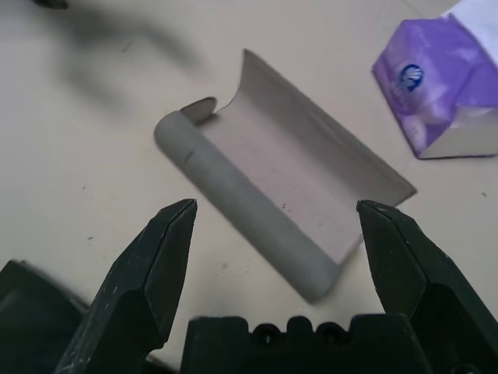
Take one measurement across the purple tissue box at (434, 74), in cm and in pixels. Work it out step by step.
True size ≈ 12.9 cm
Edges: (432, 19), (439, 157)
Size in pixels = √((439 − 432)² + (157 − 19)²) = 138 px
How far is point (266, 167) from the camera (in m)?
0.235
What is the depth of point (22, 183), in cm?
19.2
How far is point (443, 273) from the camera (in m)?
0.079
